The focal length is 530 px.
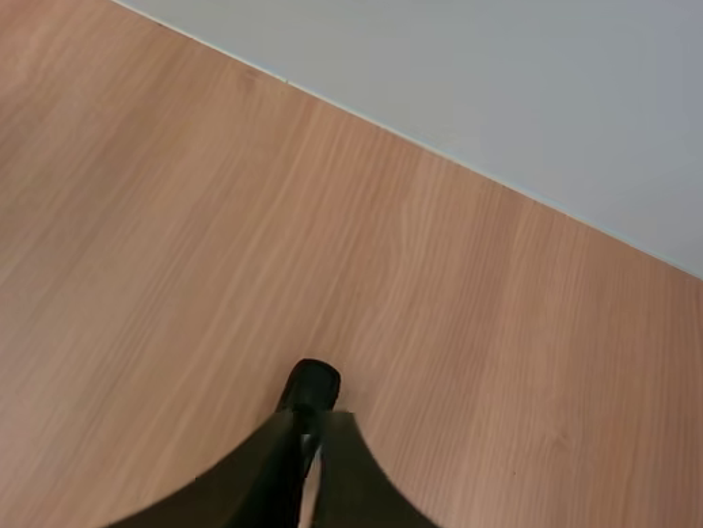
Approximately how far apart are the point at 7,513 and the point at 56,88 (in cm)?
24.1

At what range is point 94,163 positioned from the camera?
12.49 inches

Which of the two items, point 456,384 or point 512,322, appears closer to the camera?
point 456,384

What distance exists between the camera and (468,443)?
0.301m

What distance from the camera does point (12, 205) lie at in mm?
296

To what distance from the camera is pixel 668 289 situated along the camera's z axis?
384 mm

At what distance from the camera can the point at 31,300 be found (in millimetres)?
277

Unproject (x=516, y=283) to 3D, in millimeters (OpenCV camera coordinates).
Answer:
(113, 13, 355)

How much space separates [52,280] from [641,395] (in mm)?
368

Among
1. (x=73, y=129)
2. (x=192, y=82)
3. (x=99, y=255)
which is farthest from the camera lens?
(x=192, y=82)

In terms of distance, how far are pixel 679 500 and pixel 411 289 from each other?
0.217 m

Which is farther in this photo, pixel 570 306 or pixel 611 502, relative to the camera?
pixel 570 306

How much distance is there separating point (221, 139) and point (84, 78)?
9.1cm

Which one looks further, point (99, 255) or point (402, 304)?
point (402, 304)

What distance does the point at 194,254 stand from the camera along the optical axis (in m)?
0.309

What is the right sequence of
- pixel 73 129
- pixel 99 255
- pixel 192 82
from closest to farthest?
pixel 99 255
pixel 73 129
pixel 192 82

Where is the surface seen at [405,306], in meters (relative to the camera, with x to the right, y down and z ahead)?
(0.034, 0.026, 0.327)

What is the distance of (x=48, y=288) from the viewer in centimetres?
28.2

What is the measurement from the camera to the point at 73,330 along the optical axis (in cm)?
27.6

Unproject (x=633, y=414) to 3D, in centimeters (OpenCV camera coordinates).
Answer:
(18.6, 10.0, 33.4)

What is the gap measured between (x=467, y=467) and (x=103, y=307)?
0.220 meters

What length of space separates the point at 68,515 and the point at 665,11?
367 mm

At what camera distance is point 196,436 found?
0.881 ft
